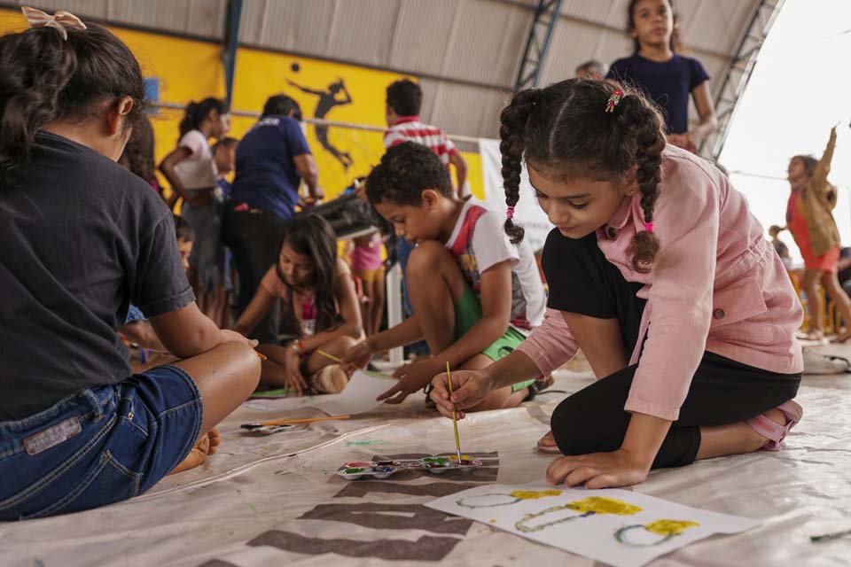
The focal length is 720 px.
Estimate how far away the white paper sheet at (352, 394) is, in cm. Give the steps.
Edges: (310, 405), (397, 381)
Real span ≈ 26.7 cm
Span in pixels = √((397 - 310)² + (405 - 381)²) = 90 px
Distance = focal length · real span / span in pixels = 720 · 26.7 / 90 = 213.6 cm
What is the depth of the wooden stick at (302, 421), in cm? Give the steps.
Edges: (240, 426), (349, 418)
Real span ≈ 27.7 cm
Span in pixels = √((349 - 240)² + (426 - 418)²) = 109 px
Distance = focal length · real span / span in pixels = 720 · 27.7 / 109 = 183.0 cm
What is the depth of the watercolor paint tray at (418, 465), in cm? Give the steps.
Edges: (337, 473), (477, 459)
Real span ≈ 23.8 cm
Span in pixels = √((477 - 337)² + (473 - 459)²) = 141 px
Distance = focal length · real span / span in pixels = 720 · 23.8 / 141 = 121.5 cm
